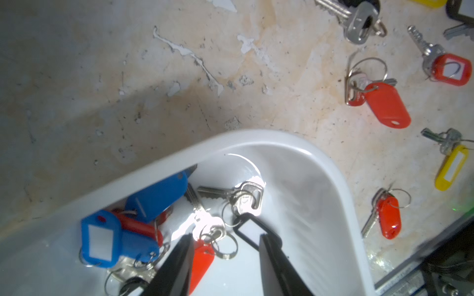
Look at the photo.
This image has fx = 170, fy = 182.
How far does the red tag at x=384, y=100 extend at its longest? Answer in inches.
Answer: I'd guess 1.7 inches.
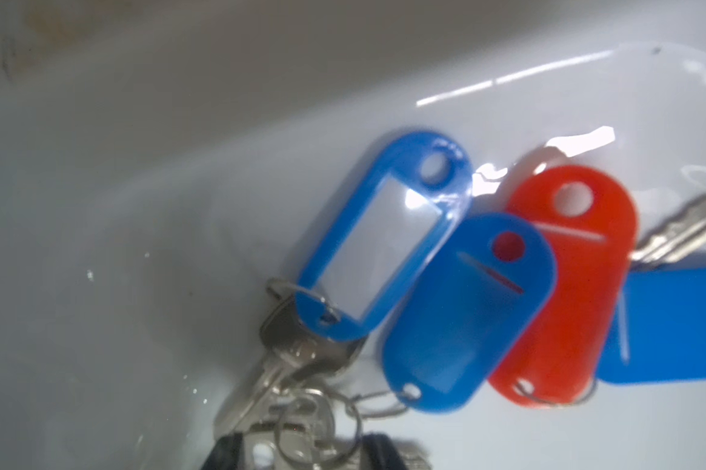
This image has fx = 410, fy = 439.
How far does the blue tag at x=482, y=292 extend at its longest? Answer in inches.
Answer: I'd guess 1.9 inches.
